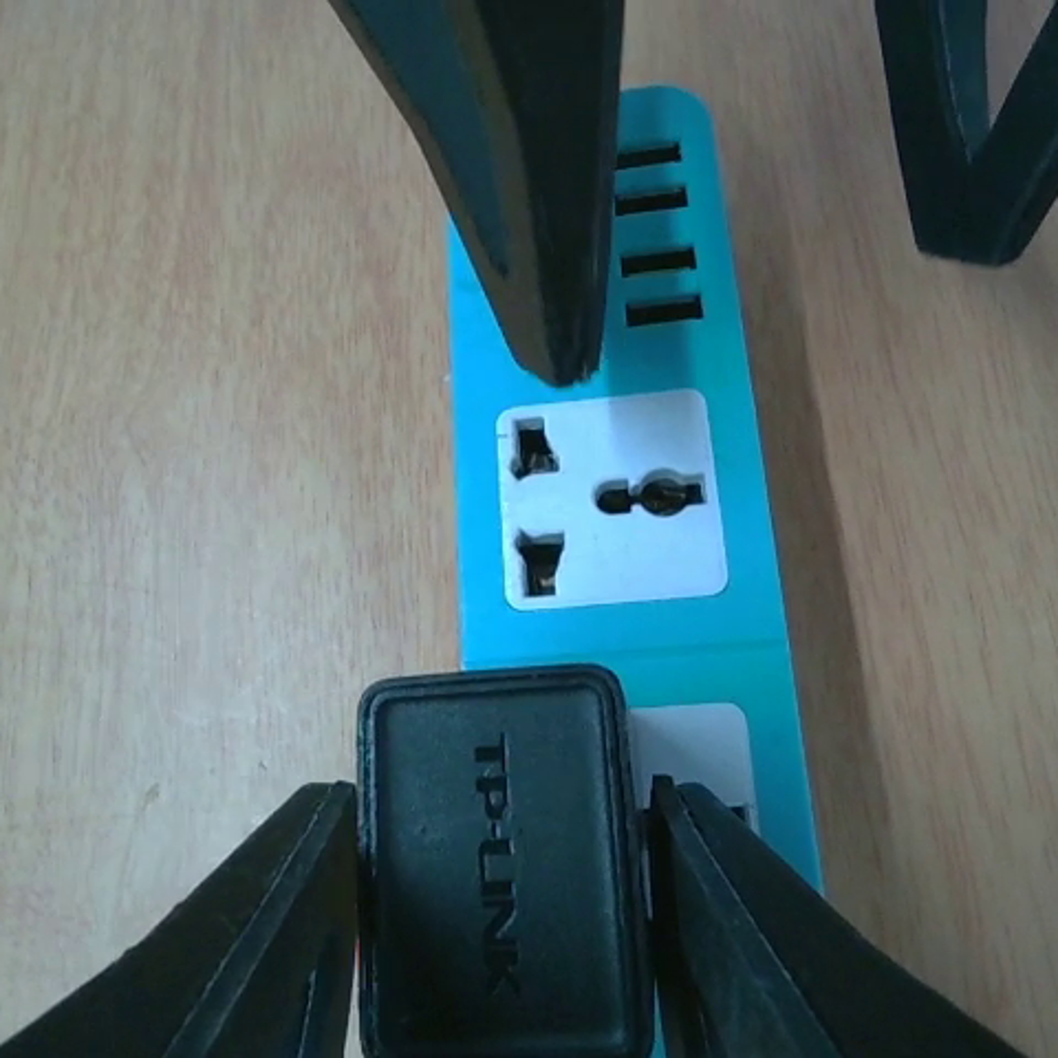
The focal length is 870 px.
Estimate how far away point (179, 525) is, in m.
0.180
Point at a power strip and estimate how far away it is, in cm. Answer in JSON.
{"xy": [618, 549], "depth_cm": 13.4}
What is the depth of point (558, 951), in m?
0.074
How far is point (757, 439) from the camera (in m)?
0.136
